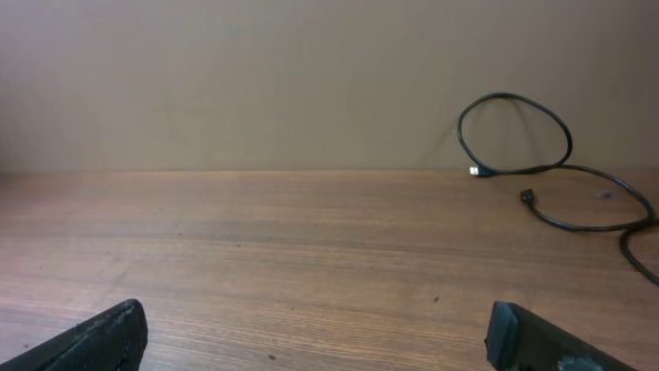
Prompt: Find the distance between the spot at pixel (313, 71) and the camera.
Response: around 58.7 centimetres

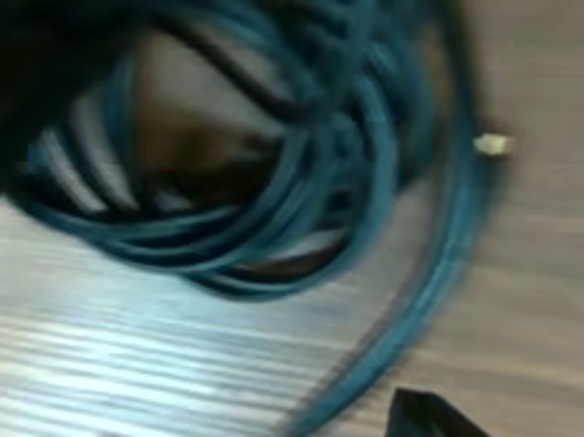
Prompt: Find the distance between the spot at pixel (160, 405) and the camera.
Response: around 30.5 centimetres

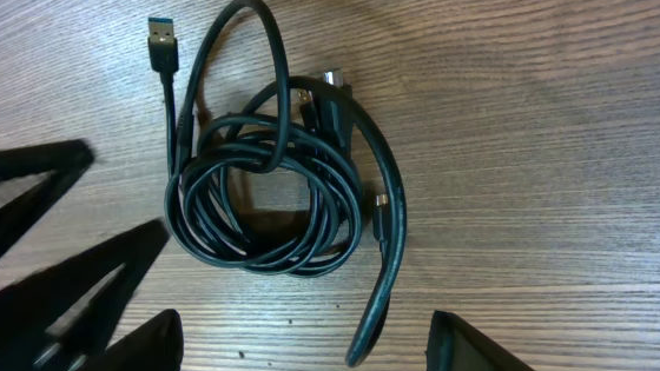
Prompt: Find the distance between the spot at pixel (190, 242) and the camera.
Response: around 24.3 centimetres

